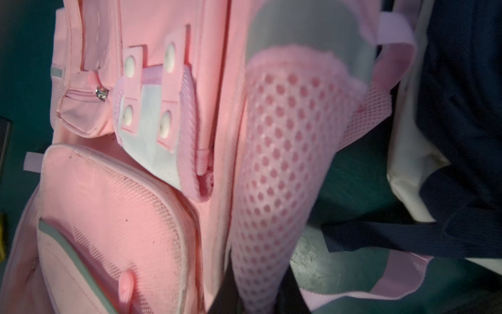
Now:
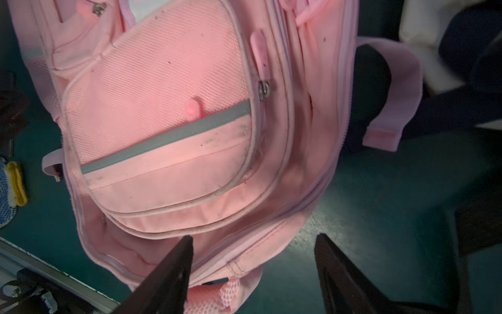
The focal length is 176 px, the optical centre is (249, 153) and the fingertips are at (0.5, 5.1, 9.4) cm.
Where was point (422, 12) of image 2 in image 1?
[407, 160]
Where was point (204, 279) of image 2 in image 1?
out of view
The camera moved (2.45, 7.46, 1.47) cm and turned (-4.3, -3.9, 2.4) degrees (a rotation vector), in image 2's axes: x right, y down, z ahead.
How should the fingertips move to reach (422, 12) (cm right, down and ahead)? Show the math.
In image 1: (407, 160)
Lens distortion: small, but non-square pixels can throw off triangulation
Depth by eye ≈ 12.0 cm
Right of the camera ≈ 11.8 cm
Down from the camera ≈ -9.0 cm
From the fingertips = (right, down, depth) − fingertips = (11.8, -9.0, 12.0) − (0.5, 5.1, 9.4) = (11.3, -14.1, 2.6) cm
If I closed now, would that point be between the fingertips? no
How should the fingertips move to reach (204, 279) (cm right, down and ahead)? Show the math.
In image 1: out of view, so can't triangulate
Depth by eye ≈ 13.6 cm
Right of the camera ≈ -3.5 cm
Down from the camera ≈ 9.1 cm
From the fingertips = (right, down, depth) − fingertips = (-3.5, 9.1, 13.6) − (0.5, 5.1, 9.4) = (-4.0, 4.0, 4.2) cm
If I closed now, would that point be between the fingertips? no
